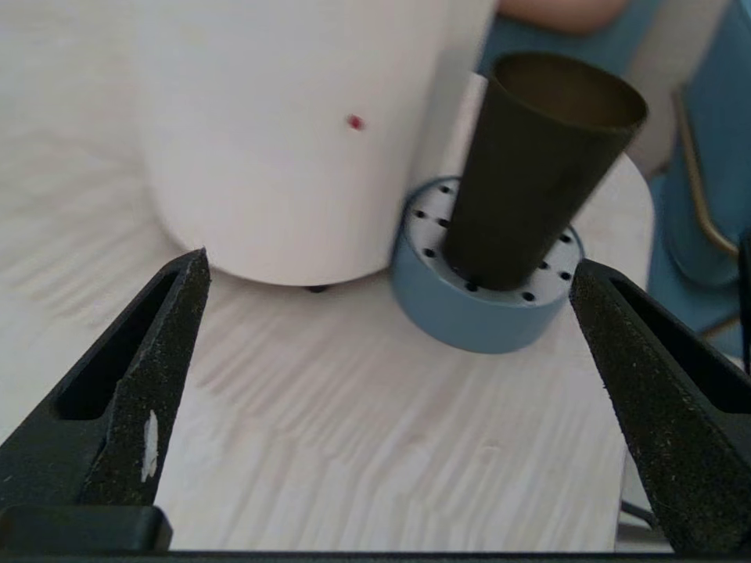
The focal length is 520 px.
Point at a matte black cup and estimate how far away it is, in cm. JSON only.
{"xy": [544, 184], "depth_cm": 24.1}
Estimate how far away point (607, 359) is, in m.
0.11
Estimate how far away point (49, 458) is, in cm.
7.3
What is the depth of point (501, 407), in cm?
30.7
